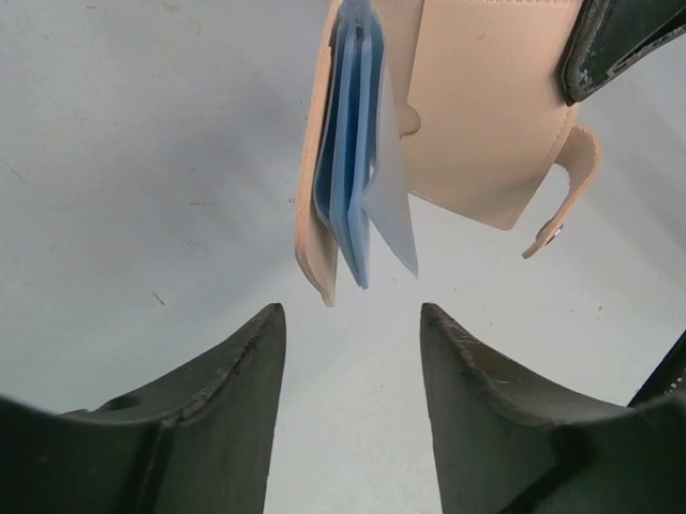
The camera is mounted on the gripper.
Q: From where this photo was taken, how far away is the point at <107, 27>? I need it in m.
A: 0.341 m.
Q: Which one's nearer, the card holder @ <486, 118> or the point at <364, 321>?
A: The card holder @ <486, 118>.
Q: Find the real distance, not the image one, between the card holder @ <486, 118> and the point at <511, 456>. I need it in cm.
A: 12.5 cm.
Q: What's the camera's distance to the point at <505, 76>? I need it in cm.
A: 14.5 cm.
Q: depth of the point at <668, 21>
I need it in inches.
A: 5.5 in.
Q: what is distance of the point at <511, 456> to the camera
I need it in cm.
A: 6.0 cm.
